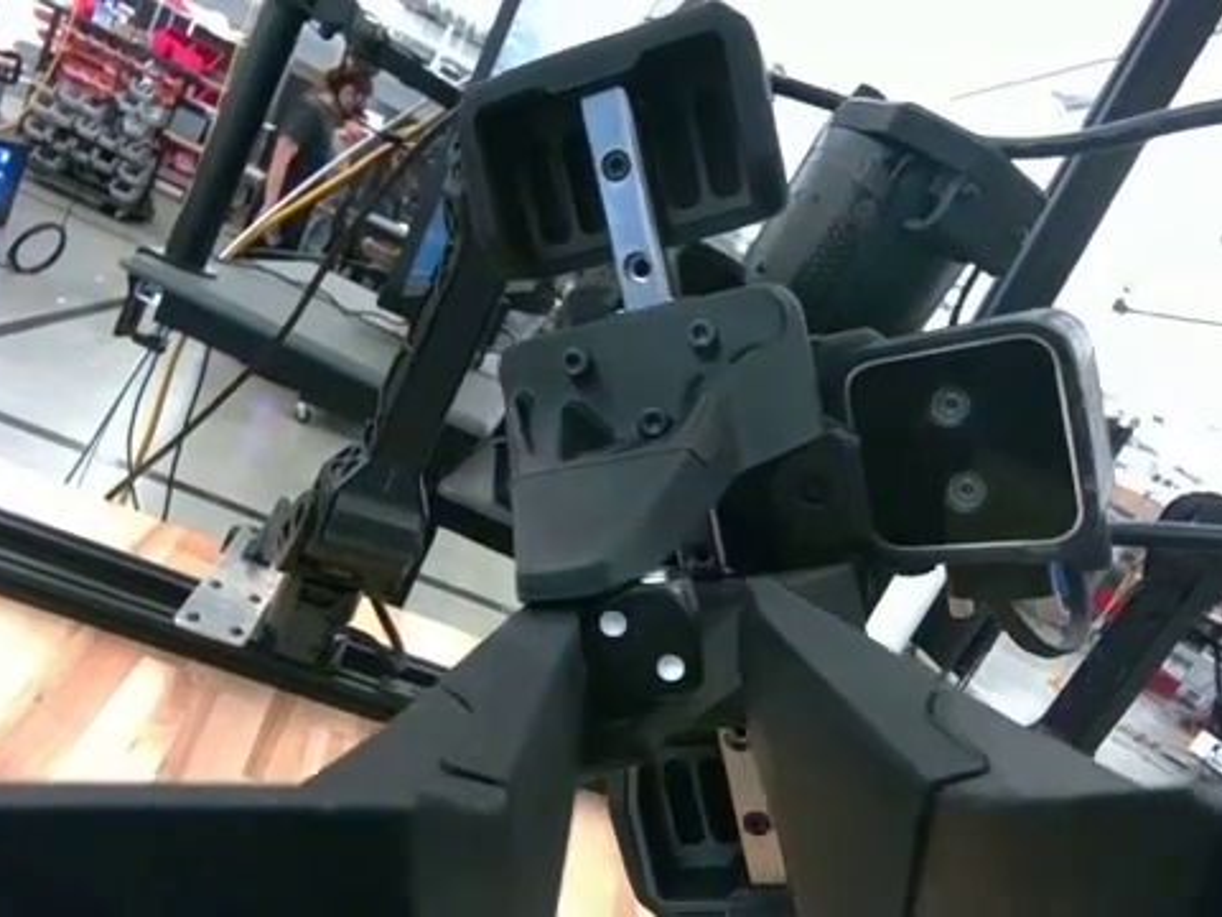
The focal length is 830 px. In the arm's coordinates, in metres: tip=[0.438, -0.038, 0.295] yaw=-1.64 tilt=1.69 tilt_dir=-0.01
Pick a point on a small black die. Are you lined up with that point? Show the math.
Small black die: pixel (642, 653)
Going straight down, the gripper lands at: (666, 610)
Error right in the picture ≈ -0.003 m
Error up in the picture ≈ -0.014 m
Picture right, in the arm's axes = (cos(yaw), sin(yaw)) = (cos(-1.64), sin(-1.64)) = (-0.069, -0.998)
Picture up, in the arm's axes = (-sin(yaw), cos(yaw)) = (0.998, -0.069)
Move = error right × picture right + error up × picture up = -0.003 × (-0.069, -0.998) + (-0.014) × (0.998, -0.069) = (-0.014, 0.004) m
Target = tip + move = (0.438, -0.038) + (-0.014, 0.004) = (0.424, -0.034) m
Length of the move = √((-0.014)² + 0.004²) = 0.015 m
Lined up (within 0.02 m)? 0.015 < 0.02, so yes
